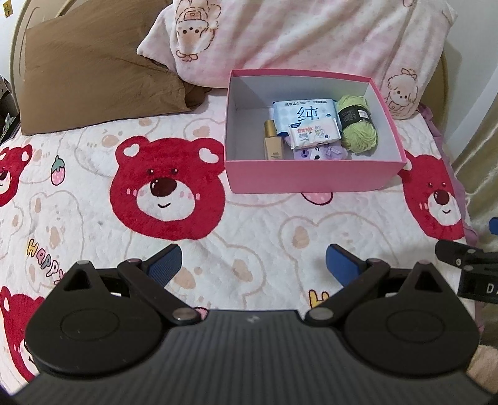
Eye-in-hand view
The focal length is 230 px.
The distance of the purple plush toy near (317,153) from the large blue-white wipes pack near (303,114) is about 9 cm.
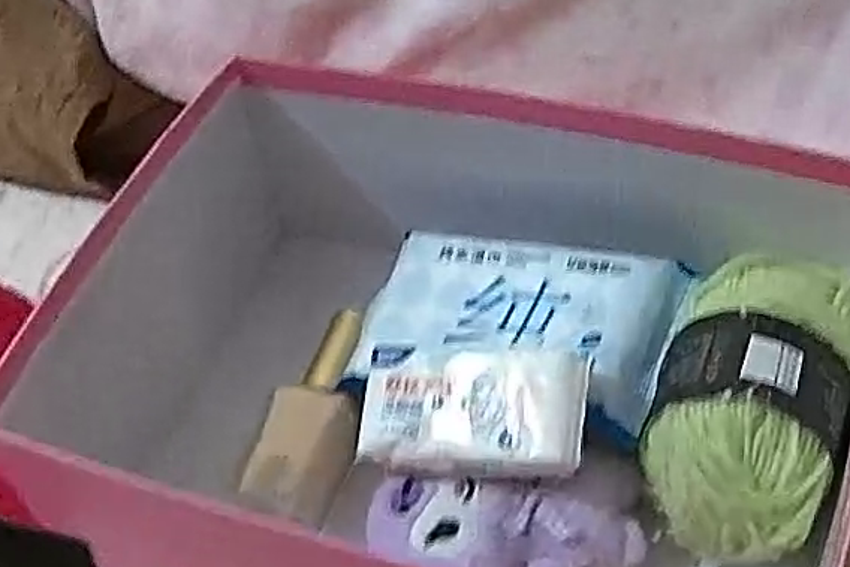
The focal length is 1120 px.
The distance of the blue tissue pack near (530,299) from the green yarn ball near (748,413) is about 11 cm.
